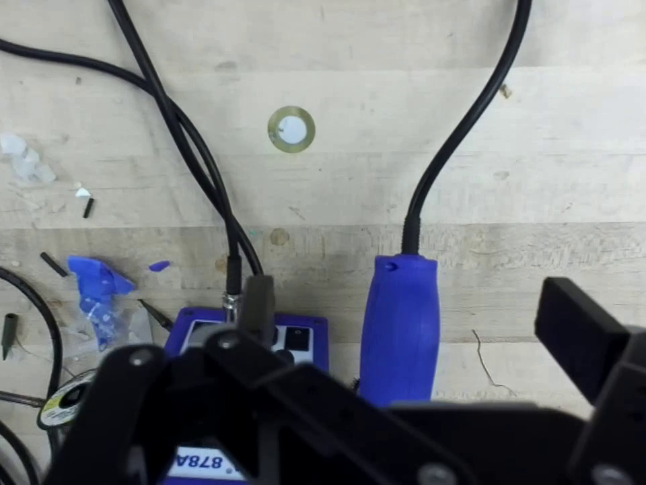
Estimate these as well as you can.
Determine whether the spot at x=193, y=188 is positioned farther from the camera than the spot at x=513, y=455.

yes

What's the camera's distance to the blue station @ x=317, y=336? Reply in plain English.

31.7 cm from the camera.

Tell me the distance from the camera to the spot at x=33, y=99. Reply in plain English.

Roughly 27.2 cm from the viewpoint.

